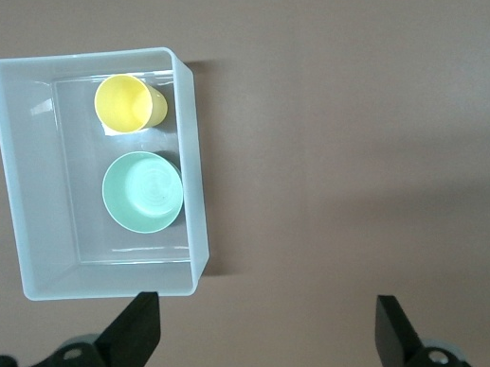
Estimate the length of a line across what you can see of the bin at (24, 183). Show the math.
Real size: about 32.1 cm
Edge pixels: (88, 54), (110, 297)
Apparent size = sqrt((110 - 88)^2 + (297 - 54)^2) = 244 px
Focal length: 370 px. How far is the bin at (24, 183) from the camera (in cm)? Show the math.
Distance = focal length * real size / apparent size = 370 * 32.1 / 244 = 48.7 cm
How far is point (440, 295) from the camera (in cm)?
57.7
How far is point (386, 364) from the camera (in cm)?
13.4
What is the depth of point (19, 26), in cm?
54.8
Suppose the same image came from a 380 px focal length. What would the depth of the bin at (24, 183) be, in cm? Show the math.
Distance = focal length * real size / apparent size = 380 * 32.1 / 244 = 50.0 cm
